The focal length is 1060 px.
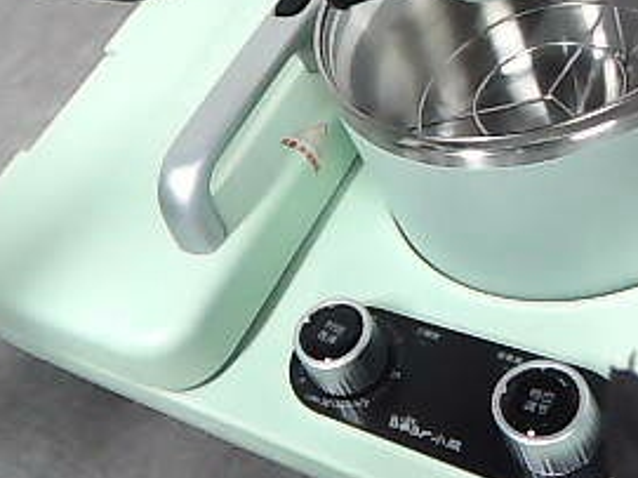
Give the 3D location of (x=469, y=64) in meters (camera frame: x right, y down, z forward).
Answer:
(0.058, -0.067, 0.409)

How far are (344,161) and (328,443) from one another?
0.449 ft

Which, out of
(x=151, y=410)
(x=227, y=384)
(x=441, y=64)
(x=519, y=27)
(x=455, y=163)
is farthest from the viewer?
(x=151, y=410)

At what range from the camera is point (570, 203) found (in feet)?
1.21

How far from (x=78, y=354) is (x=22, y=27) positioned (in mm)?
419

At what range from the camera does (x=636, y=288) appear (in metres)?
0.41

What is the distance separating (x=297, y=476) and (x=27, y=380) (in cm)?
17.8

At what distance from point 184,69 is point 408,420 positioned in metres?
0.23

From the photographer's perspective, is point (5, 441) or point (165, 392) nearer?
point (165, 392)

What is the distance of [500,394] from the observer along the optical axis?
0.38m

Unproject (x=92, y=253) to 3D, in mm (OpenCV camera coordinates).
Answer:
(-104, 7, 482)

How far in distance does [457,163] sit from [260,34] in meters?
0.14

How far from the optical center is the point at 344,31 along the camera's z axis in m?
0.43

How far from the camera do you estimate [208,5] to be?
1.867 feet

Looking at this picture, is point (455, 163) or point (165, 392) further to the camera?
point (165, 392)

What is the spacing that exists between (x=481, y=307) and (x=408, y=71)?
98mm

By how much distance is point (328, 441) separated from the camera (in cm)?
41.6

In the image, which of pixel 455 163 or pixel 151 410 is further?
pixel 151 410

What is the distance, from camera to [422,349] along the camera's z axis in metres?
0.42

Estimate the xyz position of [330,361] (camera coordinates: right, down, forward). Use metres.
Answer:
(0.004, 0.047, 0.415)

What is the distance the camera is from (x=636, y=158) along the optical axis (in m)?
0.36

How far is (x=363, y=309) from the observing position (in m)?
0.42

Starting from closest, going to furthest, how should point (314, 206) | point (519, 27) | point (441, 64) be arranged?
1. point (519, 27)
2. point (441, 64)
3. point (314, 206)
